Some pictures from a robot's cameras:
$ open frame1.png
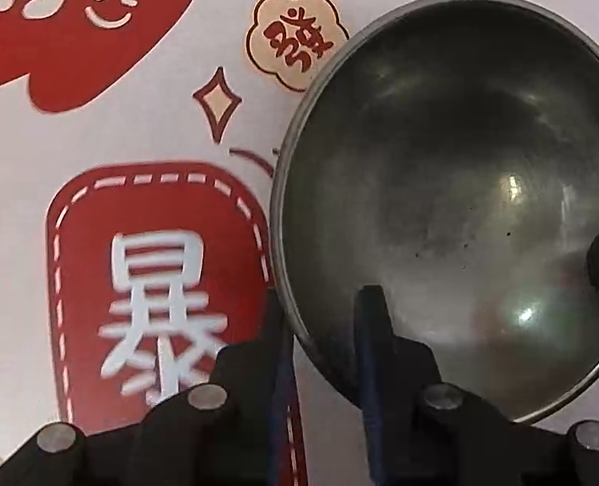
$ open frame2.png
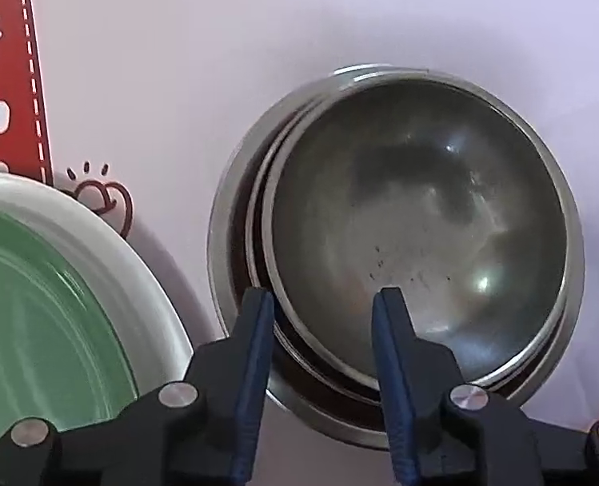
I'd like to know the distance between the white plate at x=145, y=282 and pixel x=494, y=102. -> 6.1 inches
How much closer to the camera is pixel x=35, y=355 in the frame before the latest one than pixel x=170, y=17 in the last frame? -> 2.6 inches
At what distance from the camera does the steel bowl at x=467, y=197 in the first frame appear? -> 5.5 inches
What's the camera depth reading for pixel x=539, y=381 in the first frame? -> 5.0 inches
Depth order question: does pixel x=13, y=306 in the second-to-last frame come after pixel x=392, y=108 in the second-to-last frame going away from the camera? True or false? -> true
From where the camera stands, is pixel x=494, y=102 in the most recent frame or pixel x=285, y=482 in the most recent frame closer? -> pixel x=494, y=102 in the most recent frame
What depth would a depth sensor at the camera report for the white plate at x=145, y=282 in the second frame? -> 7.8 inches
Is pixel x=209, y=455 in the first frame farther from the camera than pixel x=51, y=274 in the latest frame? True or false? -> false
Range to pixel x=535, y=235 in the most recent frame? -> 6.5 inches
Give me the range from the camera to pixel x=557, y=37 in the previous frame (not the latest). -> 4.4 inches
